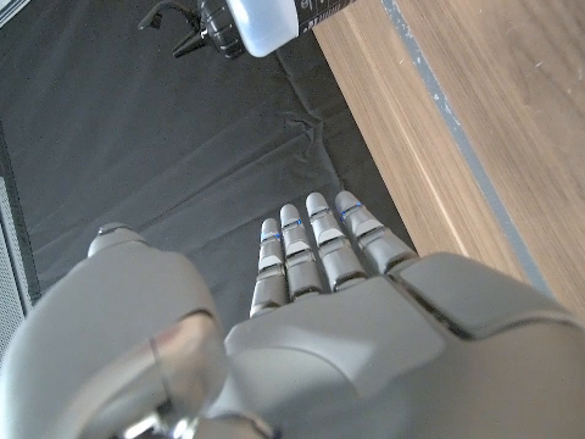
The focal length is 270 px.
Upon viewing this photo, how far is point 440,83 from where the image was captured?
0.265m

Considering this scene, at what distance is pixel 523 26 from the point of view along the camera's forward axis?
175mm

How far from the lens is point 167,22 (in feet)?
2.144

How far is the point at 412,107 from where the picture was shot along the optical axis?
332mm

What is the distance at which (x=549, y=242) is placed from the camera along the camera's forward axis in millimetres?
223

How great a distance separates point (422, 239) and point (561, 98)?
0.325 m

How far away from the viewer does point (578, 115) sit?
0.167 m

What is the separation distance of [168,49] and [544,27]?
2.321ft

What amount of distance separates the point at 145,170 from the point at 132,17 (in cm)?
38.1

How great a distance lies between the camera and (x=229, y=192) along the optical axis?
1.882 feet

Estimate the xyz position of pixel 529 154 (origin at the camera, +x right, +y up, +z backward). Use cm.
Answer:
(16.4, 4.1, -20.7)

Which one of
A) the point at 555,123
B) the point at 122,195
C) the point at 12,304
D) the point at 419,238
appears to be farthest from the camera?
the point at 12,304

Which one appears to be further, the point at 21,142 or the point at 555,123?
the point at 21,142

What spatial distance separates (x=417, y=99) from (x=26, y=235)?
0.909 meters

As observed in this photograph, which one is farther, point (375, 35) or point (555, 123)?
point (375, 35)

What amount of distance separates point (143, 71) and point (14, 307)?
1.241 metres

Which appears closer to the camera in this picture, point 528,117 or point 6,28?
point 528,117

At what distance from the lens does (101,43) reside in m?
0.681

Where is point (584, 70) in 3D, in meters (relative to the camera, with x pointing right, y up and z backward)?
(0.148, 0.070, -0.155)

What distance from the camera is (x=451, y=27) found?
22.7cm

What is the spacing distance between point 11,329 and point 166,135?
48.45 inches

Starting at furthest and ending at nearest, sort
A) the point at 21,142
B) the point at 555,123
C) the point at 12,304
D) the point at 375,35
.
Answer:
the point at 12,304 > the point at 21,142 > the point at 375,35 > the point at 555,123

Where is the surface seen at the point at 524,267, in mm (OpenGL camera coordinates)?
(205, -40, -260)
